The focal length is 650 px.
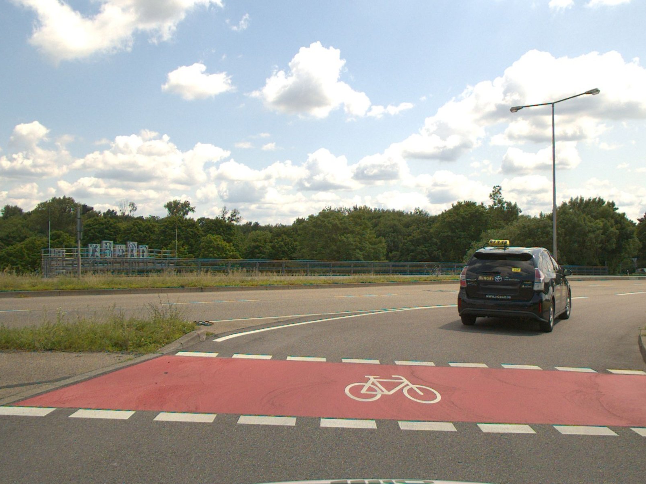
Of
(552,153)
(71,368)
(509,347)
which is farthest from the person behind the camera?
(552,153)

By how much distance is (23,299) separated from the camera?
16.3 m

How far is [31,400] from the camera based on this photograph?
20.1 feet

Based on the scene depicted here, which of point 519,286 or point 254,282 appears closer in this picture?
point 519,286

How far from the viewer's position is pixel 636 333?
486 inches

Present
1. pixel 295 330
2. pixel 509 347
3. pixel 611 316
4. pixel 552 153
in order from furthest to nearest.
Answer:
pixel 552 153
pixel 611 316
pixel 295 330
pixel 509 347

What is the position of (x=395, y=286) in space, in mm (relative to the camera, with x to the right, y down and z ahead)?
(2905, 1707, 26099)

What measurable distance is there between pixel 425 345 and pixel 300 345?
6.41ft

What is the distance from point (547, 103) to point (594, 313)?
25811mm

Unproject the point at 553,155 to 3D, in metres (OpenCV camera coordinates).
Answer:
(13.85, -4.94, 38.69)

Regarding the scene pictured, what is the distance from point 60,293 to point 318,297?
7.03 m

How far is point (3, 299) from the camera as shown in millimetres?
16315

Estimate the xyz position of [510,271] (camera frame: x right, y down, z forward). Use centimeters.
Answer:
(343, 52, 1179)

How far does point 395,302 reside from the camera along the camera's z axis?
17860mm

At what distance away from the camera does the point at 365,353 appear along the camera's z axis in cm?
914

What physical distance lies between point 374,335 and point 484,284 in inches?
88.4

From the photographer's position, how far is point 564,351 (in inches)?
384

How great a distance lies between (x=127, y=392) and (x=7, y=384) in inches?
47.8

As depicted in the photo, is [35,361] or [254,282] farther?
[254,282]

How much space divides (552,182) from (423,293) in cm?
1977

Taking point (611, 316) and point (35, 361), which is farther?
point (611, 316)

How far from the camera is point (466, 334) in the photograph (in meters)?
11.5

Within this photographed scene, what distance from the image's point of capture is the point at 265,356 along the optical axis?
874 cm
